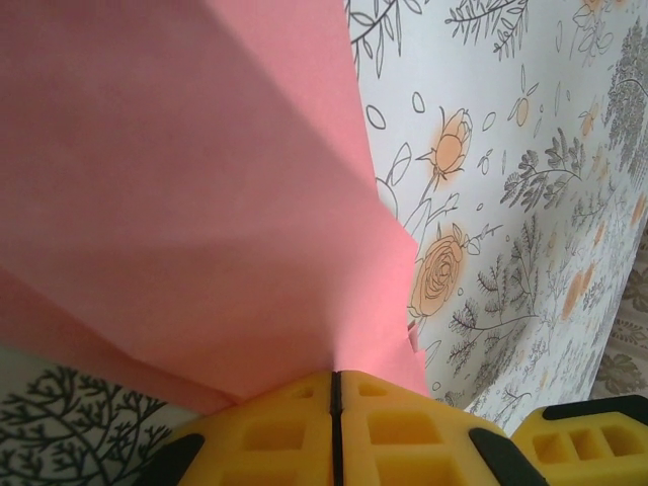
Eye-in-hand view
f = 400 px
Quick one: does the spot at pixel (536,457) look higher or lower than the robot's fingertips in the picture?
Lower
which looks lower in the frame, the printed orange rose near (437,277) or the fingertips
The fingertips
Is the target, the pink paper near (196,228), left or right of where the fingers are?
Left
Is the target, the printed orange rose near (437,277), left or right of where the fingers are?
Right
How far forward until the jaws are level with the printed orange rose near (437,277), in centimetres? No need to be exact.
4 centimetres
